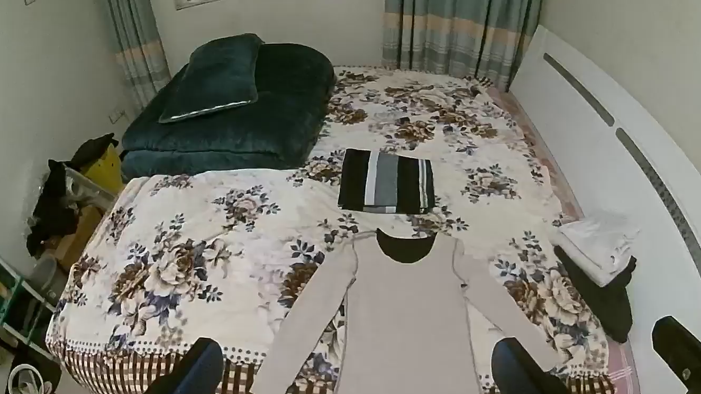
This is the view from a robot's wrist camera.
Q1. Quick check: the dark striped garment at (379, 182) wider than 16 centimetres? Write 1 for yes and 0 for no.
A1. 0

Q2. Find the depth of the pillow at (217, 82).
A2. 44.2 centimetres.

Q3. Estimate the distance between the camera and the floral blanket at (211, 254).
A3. 33.5 centimetres.

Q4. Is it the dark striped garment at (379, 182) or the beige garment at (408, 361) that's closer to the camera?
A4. The beige garment.

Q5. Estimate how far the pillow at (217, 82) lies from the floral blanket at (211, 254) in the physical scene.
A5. 29.8 centimetres.

